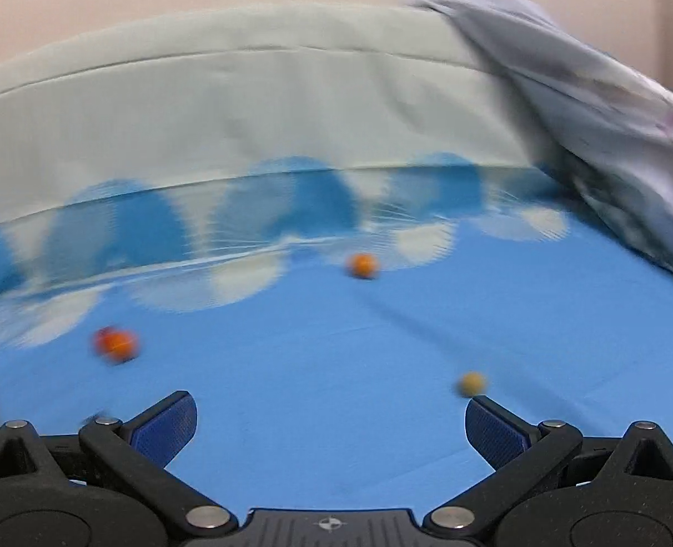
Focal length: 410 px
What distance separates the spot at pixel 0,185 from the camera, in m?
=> 0.507 m from the camera.
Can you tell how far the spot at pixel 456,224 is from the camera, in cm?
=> 77.4 cm or so.
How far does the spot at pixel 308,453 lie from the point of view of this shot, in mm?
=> 343 mm from the camera.
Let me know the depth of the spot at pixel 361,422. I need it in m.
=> Estimated at 0.375 m.
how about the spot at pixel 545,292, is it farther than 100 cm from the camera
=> no
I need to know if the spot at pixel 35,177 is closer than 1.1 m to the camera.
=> yes
